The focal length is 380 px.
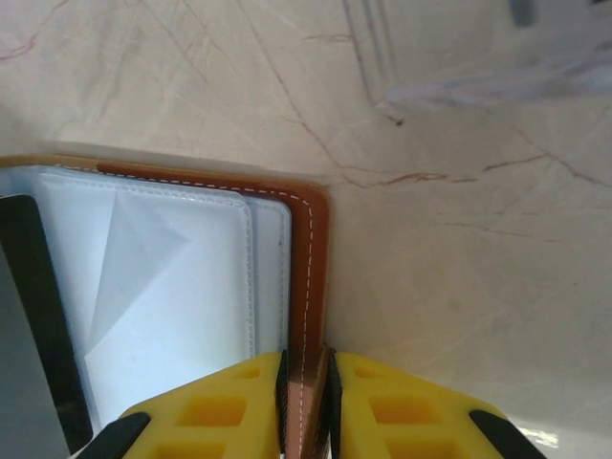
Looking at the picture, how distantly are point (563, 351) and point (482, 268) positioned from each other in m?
0.025

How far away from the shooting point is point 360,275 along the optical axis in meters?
0.085

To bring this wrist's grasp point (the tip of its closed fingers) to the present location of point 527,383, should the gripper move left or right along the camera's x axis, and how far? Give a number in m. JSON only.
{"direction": "right", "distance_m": 0.049}

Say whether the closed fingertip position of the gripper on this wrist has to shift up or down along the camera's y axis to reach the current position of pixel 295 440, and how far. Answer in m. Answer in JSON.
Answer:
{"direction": "down", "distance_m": 0.022}

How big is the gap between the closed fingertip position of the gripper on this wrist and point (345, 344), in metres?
0.012

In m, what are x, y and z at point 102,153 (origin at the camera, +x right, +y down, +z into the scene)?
(-0.049, -0.019, 0.093)

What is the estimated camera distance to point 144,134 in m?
0.087

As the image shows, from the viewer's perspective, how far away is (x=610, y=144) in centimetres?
6.2

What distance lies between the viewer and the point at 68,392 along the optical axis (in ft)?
0.373

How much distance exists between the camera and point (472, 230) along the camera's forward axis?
2.91 inches

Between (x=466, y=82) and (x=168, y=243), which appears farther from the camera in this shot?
(x=168, y=243)

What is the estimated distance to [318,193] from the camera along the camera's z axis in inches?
3.13

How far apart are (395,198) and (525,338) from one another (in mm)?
41

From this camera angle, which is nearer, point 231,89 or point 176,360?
point 231,89

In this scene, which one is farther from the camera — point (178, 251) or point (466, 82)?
point (178, 251)

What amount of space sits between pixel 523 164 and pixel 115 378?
0.119m

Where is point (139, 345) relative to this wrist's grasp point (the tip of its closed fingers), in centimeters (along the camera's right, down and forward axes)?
(-4.7, -0.3, 1.1)

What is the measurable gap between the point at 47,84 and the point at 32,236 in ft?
0.128

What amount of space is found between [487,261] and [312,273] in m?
0.036

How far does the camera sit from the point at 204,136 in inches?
3.27

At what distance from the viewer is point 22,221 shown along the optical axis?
0.096m

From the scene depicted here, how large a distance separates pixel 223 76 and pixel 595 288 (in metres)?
0.084

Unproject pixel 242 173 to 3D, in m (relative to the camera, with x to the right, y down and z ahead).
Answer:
(-0.013, -0.013, 0.084)

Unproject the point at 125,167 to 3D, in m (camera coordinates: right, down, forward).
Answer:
(-0.043, -0.015, 0.091)

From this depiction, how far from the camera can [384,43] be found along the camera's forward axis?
0.066m
